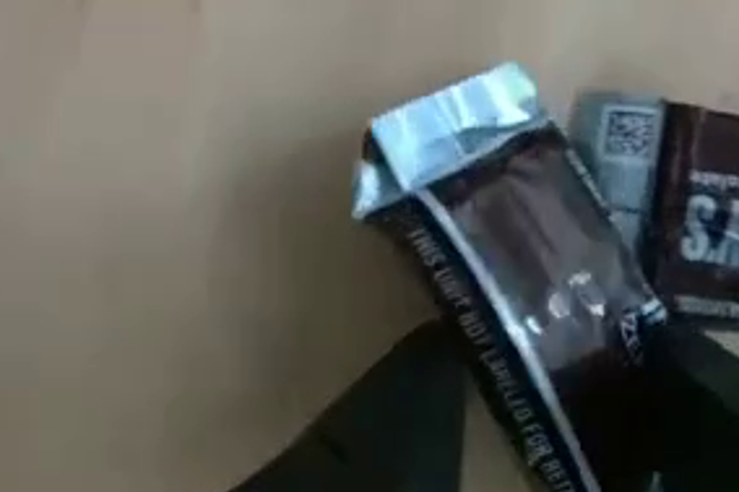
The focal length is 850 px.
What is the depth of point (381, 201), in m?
0.084
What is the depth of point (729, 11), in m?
0.109
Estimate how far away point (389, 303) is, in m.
0.098
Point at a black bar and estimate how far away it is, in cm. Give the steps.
Location: (524, 326)
Edge pixels: (491, 411), (661, 315)
Apparent size = sqrt((661 - 491)^2 + (411 - 315)^2) = 195 px
True size ≈ 2.1 cm
Depth = focal length * true size / apparent size = 850 * 2.1 / 195 = 9.2 cm
